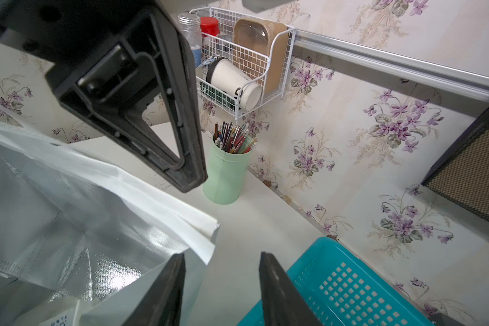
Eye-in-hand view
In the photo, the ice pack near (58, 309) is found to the left of the gripper.
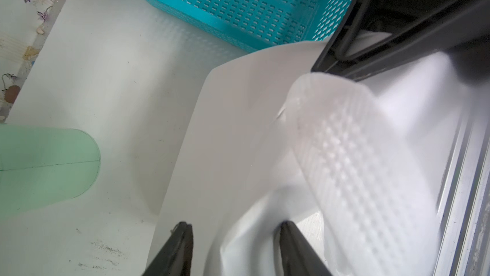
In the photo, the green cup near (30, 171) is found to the left of the gripper.
